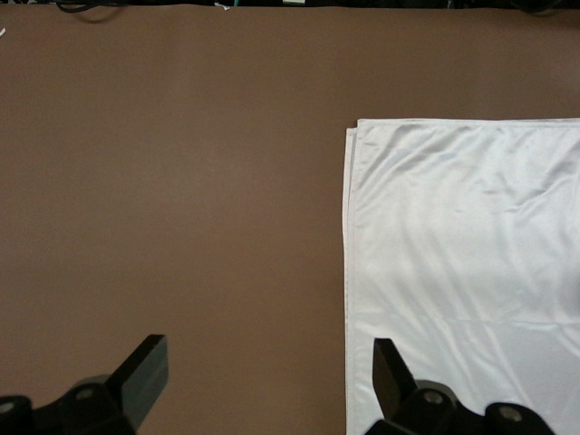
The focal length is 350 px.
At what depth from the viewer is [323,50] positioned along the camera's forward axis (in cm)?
60.3

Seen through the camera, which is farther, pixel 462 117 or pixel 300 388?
pixel 300 388

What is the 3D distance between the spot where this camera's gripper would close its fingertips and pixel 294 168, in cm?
47.7

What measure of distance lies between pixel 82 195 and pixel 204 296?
0.950 ft

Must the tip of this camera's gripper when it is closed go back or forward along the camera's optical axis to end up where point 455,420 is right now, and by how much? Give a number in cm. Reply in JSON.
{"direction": "back", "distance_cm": 6.6}

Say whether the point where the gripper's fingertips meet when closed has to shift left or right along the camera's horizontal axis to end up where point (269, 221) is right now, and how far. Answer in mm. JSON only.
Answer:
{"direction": "left", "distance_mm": 31}

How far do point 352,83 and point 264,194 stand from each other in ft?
0.80

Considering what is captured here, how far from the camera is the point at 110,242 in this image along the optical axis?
0.64 metres

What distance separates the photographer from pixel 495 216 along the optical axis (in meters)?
0.60

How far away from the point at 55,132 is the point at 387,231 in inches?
24.53

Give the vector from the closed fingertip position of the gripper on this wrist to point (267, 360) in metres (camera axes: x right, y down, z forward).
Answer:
(-0.035, 0.189, 0.470)

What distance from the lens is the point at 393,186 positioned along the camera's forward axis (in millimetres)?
606

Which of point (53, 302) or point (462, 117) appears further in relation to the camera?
point (53, 302)

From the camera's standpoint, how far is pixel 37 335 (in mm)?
654

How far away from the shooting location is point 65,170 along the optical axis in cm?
63.6

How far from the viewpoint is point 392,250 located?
61.2 centimetres

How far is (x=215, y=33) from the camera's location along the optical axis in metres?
0.61

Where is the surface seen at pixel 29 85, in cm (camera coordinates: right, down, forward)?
(-47.8, -24.6, 63.2)

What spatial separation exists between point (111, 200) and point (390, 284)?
1.715ft

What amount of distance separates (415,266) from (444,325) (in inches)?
4.59

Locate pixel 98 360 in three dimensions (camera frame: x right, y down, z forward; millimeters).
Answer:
(-363, 259, 650)

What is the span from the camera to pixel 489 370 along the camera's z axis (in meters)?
0.61

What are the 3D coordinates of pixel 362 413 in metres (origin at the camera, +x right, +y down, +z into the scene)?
(0.127, 0.348, 0.630)

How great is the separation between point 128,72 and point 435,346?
2.401 feet

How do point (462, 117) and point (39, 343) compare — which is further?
point (39, 343)
